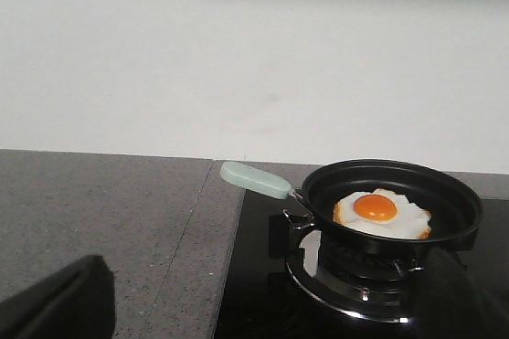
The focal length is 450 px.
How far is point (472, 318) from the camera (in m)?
0.084
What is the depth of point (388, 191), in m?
0.461
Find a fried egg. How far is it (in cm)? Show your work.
Position in the image: (381, 216)
Edges: (335, 205), (429, 219)
Size in the image = √((429 − 335)² + (219 − 205)²) = 95 px
Real size ≈ 8.7 cm
Depth = focal length × real size / size in the image = 450 × 8.7 / 95 = 41.2 cm
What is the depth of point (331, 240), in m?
0.440
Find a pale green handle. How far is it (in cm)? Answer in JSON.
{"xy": [253, 179], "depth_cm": 38.6}
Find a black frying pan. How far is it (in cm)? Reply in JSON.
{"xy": [454, 206], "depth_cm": 43.9}
